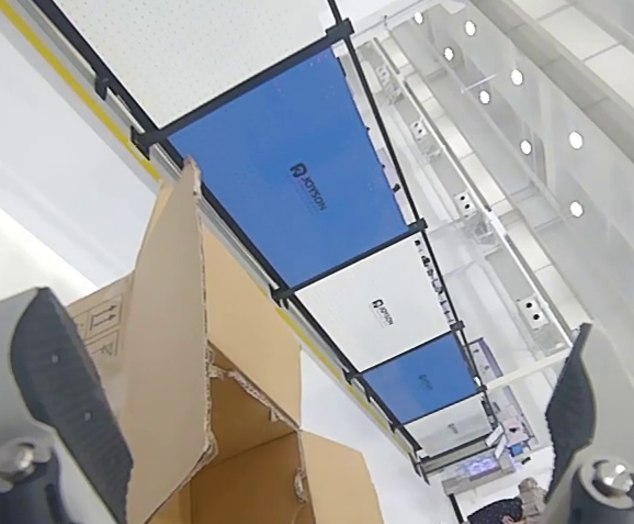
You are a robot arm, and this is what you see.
From the viewpoint of this photo, the surface at 567,288 is 23 ft away.
The range from the camera to the surface at 543,109 is 22 ft.
From the lens, the surface at 65,25 is about 7 ft away.
The estimated depth of the surface at 166,64 from the camera is 8 ft.
Of the surface at 622,180 and the surface at 195,46, the more remote from the camera is the surface at 622,180.
